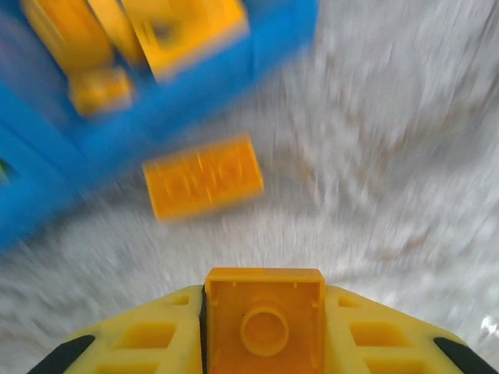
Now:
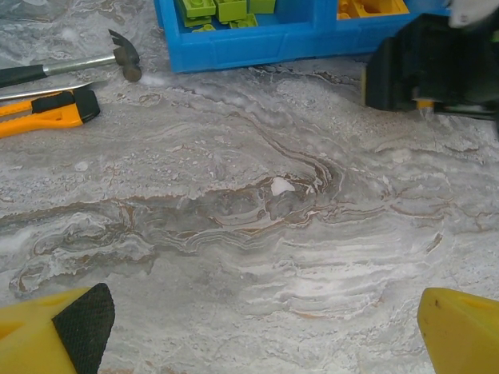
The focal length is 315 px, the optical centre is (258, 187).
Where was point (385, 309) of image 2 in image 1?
out of view
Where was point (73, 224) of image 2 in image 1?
out of view
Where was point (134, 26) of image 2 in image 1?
out of view
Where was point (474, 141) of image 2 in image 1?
[418, 220]
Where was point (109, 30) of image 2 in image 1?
out of view
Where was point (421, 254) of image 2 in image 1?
out of view
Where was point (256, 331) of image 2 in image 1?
out of view
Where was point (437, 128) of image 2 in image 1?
[348, 219]
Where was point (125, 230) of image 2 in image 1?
out of view
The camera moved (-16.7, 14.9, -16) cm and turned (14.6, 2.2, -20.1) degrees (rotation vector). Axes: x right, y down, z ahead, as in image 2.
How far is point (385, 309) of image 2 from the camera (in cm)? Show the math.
In image 1: out of view, so can't triangulate
Depth by eye ≈ 25.3 cm
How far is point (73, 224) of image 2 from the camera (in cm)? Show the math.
In image 1: out of view, so can't triangulate
Depth by eye ≈ 25.5 cm
